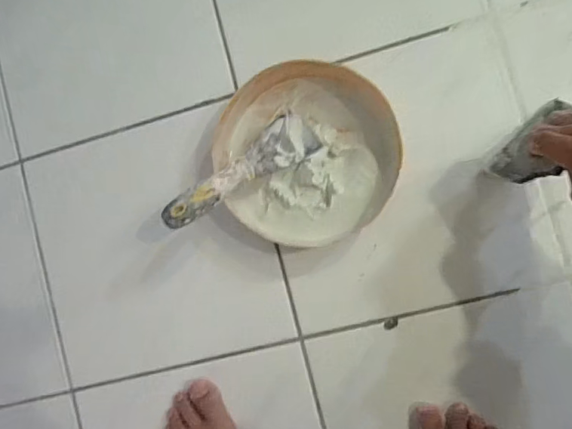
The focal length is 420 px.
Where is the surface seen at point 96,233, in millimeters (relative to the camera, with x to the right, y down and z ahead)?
(-234, 23, 520)

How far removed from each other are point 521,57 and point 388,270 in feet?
0.904

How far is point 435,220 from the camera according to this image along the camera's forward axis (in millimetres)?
469

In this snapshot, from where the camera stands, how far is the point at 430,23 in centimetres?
48.6

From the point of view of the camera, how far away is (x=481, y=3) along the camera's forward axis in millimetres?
471

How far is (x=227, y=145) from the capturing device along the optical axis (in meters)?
0.485

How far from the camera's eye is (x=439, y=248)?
0.469m

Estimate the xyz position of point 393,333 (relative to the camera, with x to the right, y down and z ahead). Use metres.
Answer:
(0.122, 0.135, 0.479)

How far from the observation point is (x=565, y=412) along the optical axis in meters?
0.445

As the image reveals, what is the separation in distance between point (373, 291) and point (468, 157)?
18.1 cm

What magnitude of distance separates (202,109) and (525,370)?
464 millimetres

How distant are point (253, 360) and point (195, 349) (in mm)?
73

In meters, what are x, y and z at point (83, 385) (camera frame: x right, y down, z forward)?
(-0.249, 0.210, 0.520)

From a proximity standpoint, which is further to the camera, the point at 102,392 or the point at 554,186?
the point at 102,392

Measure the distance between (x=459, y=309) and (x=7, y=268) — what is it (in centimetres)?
57.8

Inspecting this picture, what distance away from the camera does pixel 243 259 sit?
0.506 metres

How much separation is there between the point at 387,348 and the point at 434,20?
380 mm

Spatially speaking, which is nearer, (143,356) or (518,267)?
(518,267)

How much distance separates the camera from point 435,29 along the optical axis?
48.2 centimetres

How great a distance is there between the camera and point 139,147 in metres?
0.506
